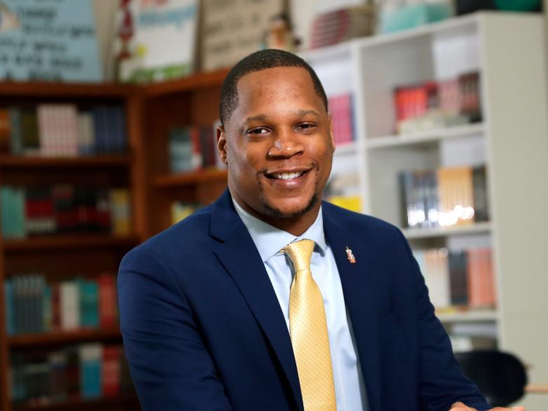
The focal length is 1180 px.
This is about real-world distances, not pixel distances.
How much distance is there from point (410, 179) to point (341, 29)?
786mm

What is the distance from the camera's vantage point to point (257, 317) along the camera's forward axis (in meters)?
2.01

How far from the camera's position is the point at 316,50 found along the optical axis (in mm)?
5420

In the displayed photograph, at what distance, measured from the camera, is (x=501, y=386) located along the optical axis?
3853 mm

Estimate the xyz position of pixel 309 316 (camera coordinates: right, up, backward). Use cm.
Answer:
(6, -19, -206)

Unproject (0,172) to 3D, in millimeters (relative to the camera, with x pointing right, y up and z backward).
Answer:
(-1422, 171, -6079)

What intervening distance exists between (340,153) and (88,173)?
167cm

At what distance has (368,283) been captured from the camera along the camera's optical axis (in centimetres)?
218

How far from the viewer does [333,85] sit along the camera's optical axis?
18.2ft

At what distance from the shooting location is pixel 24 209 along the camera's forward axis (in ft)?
19.6

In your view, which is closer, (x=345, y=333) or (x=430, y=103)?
(x=345, y=333)

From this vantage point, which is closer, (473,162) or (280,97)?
(280,97)

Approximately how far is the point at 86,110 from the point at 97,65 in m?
0.29

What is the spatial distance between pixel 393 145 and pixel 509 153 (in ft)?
1.97

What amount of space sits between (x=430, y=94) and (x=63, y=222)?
6.96ft

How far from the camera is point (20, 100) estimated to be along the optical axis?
6.15 m

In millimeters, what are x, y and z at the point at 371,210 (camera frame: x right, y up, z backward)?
(419, -20, -5084)

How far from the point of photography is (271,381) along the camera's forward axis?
2.00 metres

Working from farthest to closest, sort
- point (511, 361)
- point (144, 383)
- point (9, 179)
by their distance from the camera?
point (9, 179) → point (511, 361) → point (144, 383)

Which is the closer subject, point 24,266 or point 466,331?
point 466,331

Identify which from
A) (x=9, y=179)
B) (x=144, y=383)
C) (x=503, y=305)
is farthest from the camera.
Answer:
(x=9, y=179)

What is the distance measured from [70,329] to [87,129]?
1059 millimetres

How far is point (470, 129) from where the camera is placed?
479cm
